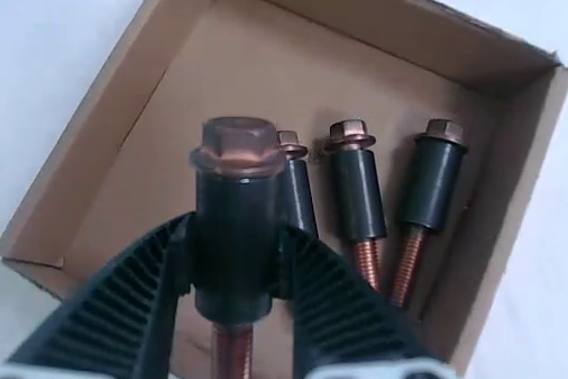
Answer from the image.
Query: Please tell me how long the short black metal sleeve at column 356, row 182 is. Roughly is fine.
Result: 38mm.
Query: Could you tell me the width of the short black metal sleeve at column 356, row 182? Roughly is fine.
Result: 18mm.
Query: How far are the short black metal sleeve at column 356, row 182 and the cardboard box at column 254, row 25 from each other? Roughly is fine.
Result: 94mm.
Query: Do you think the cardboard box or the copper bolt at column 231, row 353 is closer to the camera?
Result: The copper bolt.
